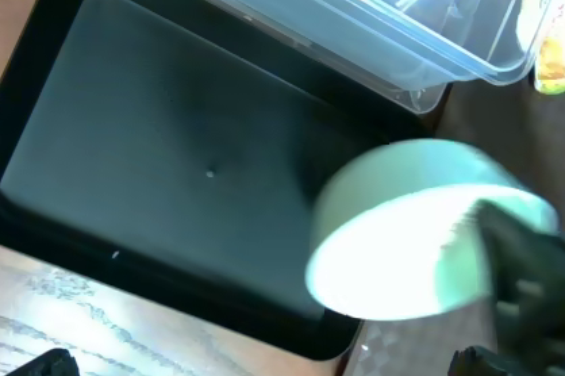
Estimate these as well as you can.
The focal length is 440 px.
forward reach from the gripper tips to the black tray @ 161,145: 230 millimeters
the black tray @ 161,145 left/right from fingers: Left 72 millimeters
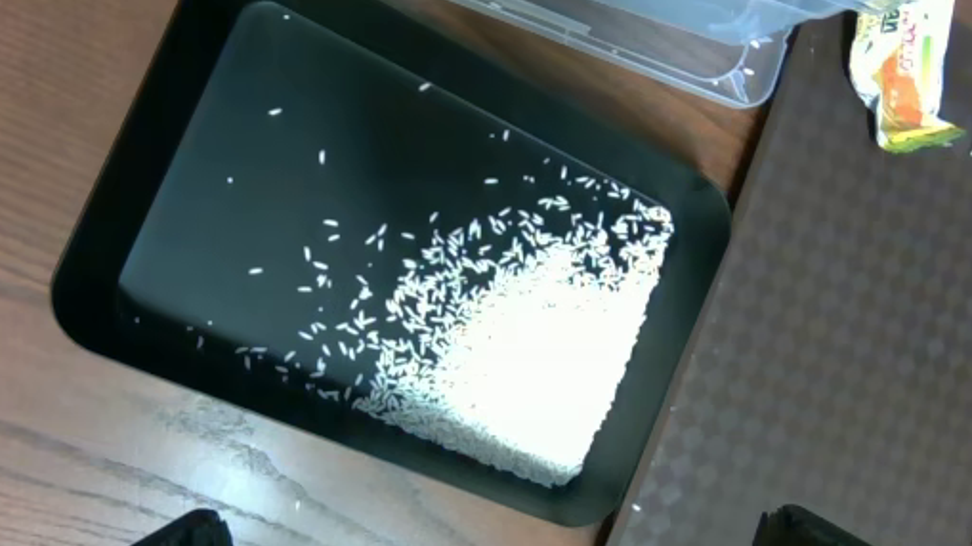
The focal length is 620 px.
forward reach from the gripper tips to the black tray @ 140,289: 198 millimeters
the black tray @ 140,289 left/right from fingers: Left 166 millimeters
